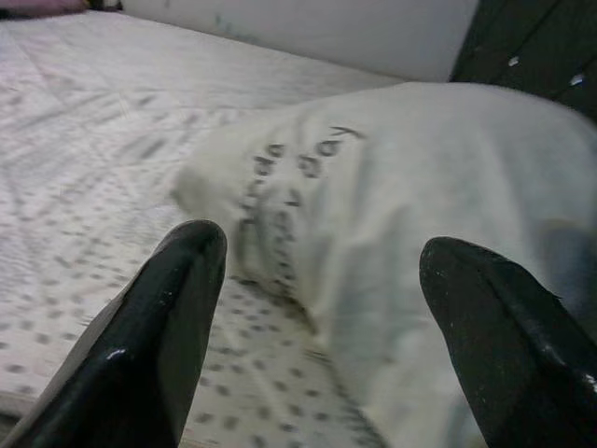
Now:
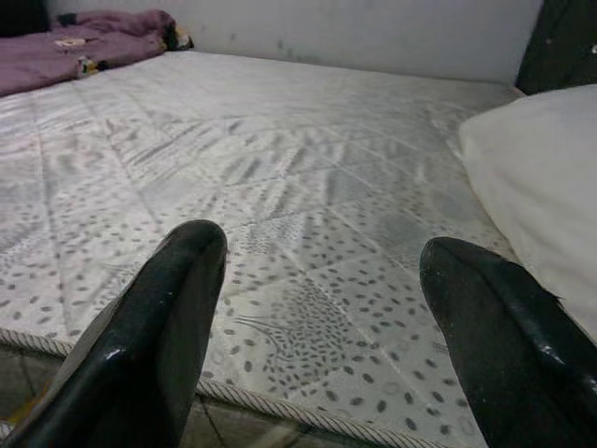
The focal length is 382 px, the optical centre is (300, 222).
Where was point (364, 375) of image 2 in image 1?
[219, 387]
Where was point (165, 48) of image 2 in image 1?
[88, 6]
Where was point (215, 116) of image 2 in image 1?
[126, 87]
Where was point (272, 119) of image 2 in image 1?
[192, 97]
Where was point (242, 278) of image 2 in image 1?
[104, 273]
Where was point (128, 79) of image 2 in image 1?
[31, 34]
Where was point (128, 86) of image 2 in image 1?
[28, 42]
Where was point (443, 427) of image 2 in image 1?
[295, 445]
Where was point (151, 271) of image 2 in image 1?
on the gripper
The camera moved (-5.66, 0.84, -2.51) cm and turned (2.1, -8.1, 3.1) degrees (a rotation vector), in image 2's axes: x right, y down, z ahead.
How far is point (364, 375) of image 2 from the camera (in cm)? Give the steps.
In image 1: (219, 387)
Lens distortion: small
With the camera's turn undone = (219, 387) rotated by (-2.1, 8.1, -3.1) degrees = (283, 403)
Parallax in x = 283 - 364 = -81 px
Pixels from centre = 283 - 300 = -17 px
Depth = (focal length * move right - pixels from centre * move ahead) / parallax = (382 * (-5.66) - (-17) * (-2.51)) / (-81) = (-2162.12 - 42.67) / (-81) = -2204.79 / (-81) = 27.2 cm
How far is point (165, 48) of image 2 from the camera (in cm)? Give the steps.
In image 1: (88, 6)
Lens distortion: small
With the camera's turn undone = (88, 6) rotated by (-2.1, 8.1, -3.1) degrees = (147, 47)
Parallax in x = 147 - 165 = -18 px
Pixels from centre = 147 - 300 = -153 px
Depth = (focal length * move right - pixels from centre * move ahead) / parallax = (382 * (-5.66) - (-153) * (-2.51)) / (-18) = (-2162.12 - 384.03) / (-18) = -2546.15 / (-18) = 141.5 cm
